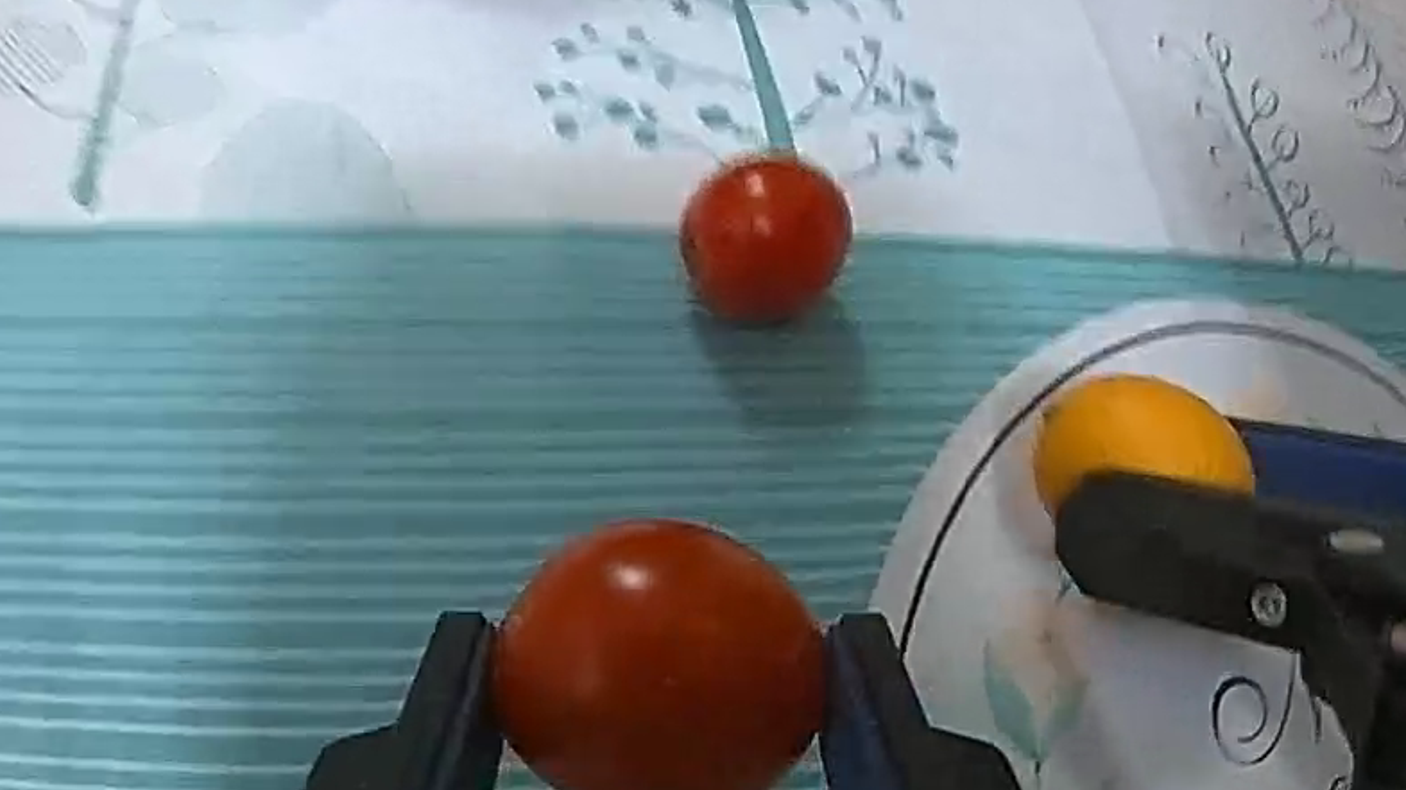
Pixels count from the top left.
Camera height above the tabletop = 0.15 m.
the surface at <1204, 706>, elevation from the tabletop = 0.00 m.
